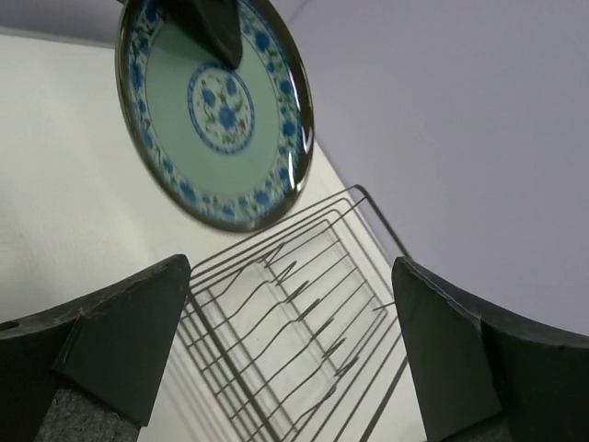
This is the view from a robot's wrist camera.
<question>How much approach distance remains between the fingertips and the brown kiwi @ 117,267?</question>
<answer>I don't see a brown kiwi.</answer>
